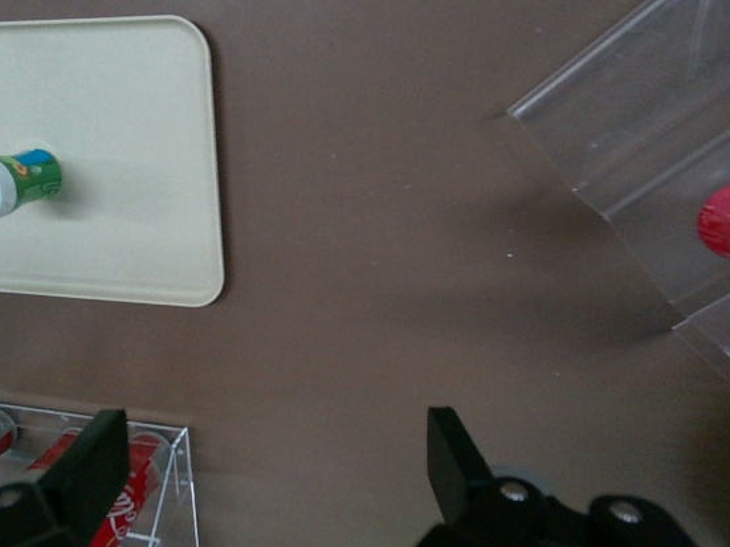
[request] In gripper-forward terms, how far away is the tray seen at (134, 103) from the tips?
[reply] 0.326 meters
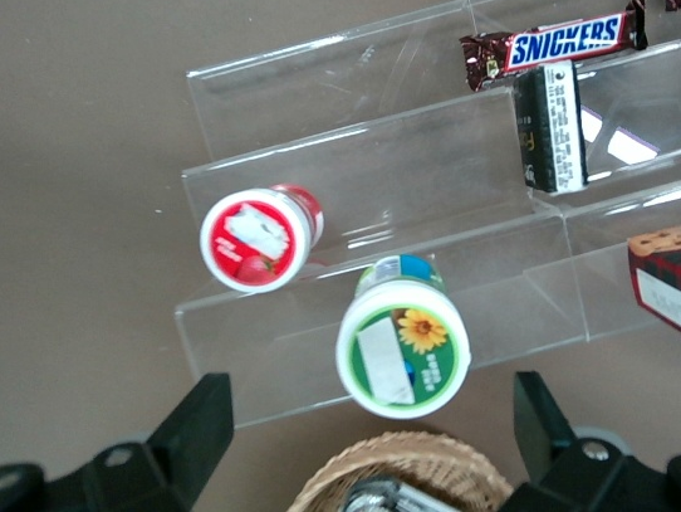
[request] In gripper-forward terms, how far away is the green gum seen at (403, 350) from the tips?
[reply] 0.040 meters
